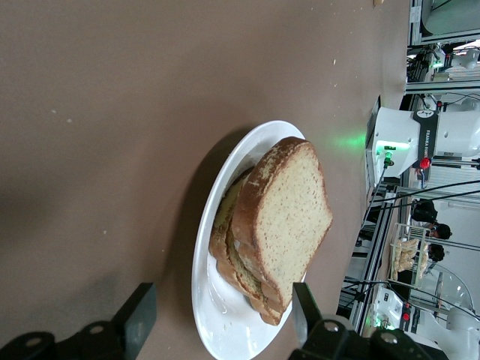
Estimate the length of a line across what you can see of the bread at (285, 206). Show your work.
Real size ≈ 11.3 cm
Edge pixels: (251, 272), (315, 151)
Size in pixels = sqrt((315 - 251)^2 + (272 - 151)^2) = 137 px
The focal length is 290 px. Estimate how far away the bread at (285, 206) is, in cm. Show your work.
Depth = focal length * real size / size in pixels = 290 * 11.3 / 137 = 23.9 cm
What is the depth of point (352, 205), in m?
0.69
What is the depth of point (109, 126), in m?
0.16
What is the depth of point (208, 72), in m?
0.22
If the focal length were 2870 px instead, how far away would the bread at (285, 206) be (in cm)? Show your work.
Depth = focal length * real size / size in pixels = 2870 * 11.3 / 137 = 236.7 cm
